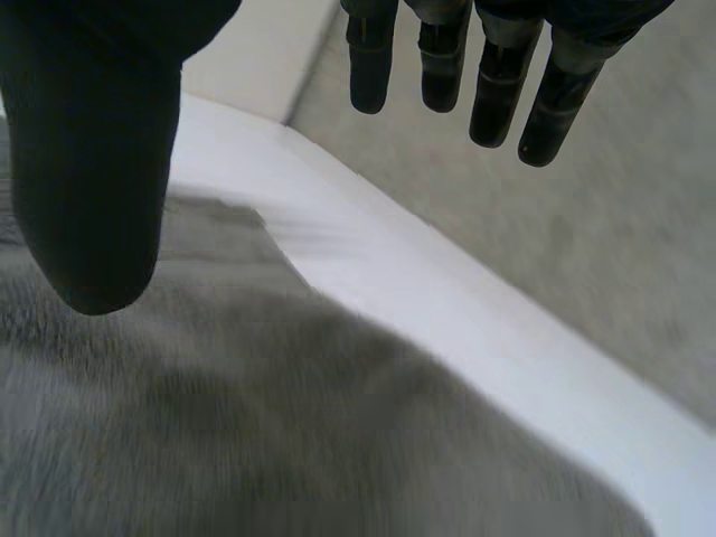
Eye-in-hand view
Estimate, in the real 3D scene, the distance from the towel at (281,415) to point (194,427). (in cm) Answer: 4.4 cm.
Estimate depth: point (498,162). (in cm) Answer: 67.3 cm.
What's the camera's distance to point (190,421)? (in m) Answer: 0.191 m.
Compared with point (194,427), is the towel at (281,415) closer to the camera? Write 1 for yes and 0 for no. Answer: 0
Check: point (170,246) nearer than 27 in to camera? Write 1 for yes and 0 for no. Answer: 1
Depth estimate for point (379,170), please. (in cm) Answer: 80.9 cm.
